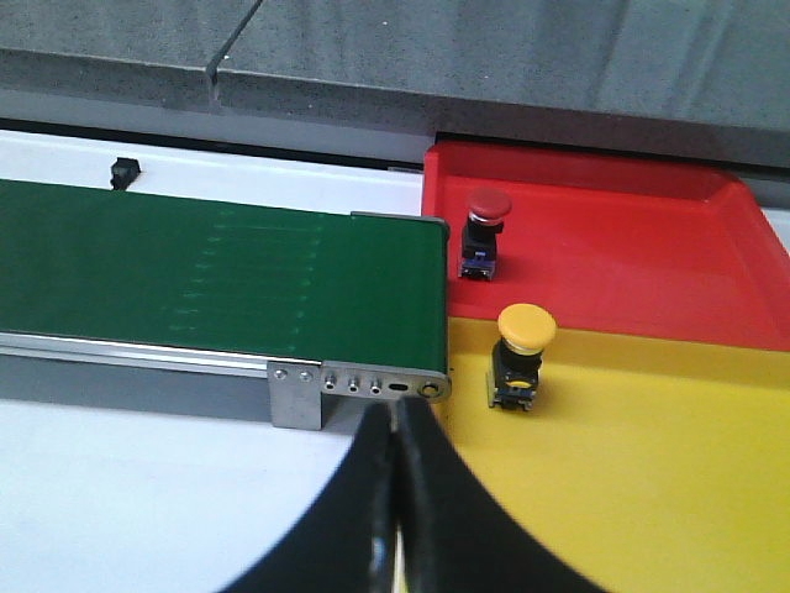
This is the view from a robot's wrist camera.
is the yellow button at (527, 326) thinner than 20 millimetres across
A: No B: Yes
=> A: No
